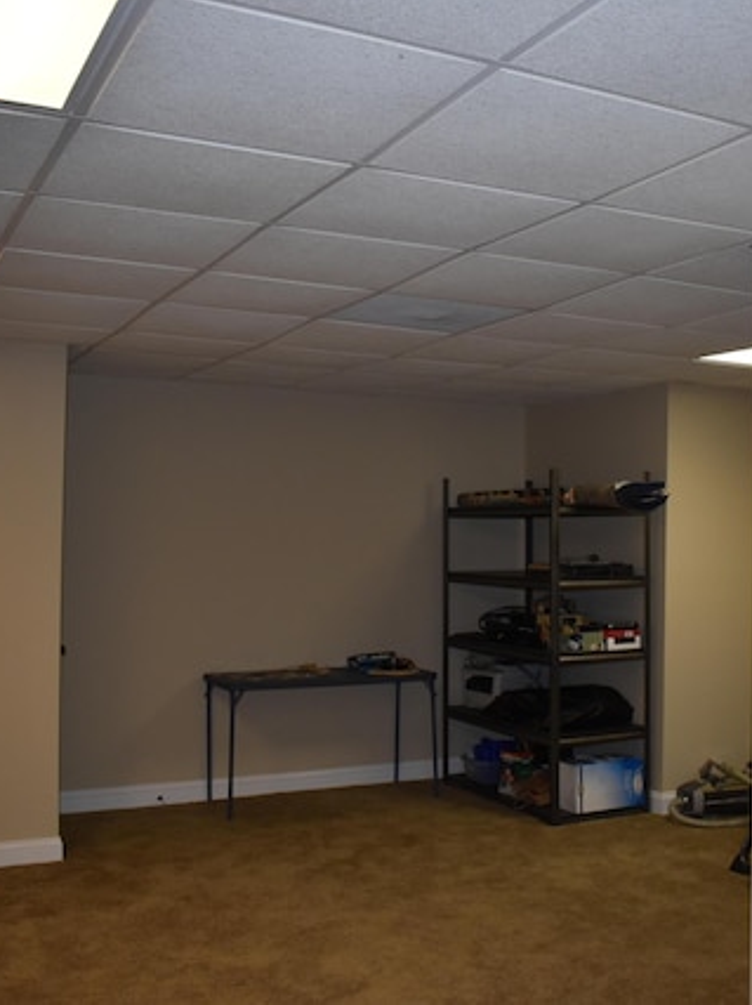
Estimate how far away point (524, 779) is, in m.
6.45
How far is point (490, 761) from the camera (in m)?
6.81
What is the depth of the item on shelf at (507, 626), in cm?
661.3
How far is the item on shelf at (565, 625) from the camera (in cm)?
626.6
